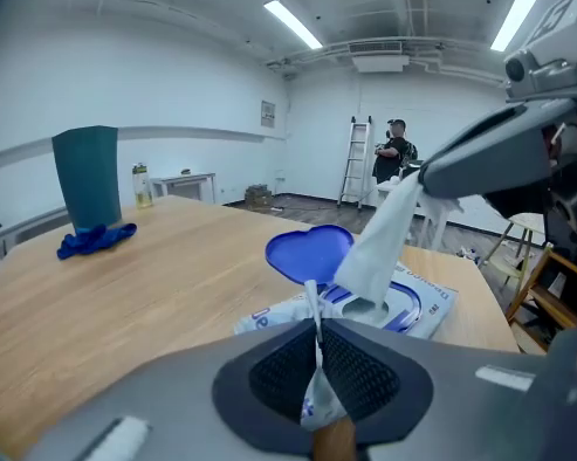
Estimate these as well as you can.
Input: i need the depth for the wet wipe at pixel (x=379, y=241)
Answer in m.
Output: 0.10 m.
Input: i need the depth for the point at (x=215, y=131)
Answer in m.
Output: 2.81 m.
Input: i need the depth for the point at (x=265, y=136)
Answer in m.
Output: 3.65 m.
Input: i need the depth for the point at (x=297, y=84)
Answer in m.
Output: 3.52 m.
Input: i need the depth for the point at (x=158, y=276)
Answer in m.
Output: 0.23 m.
Input: i need the depth for the point at (x=361, y=114)
Answer in m.
Output: 2.97 m.
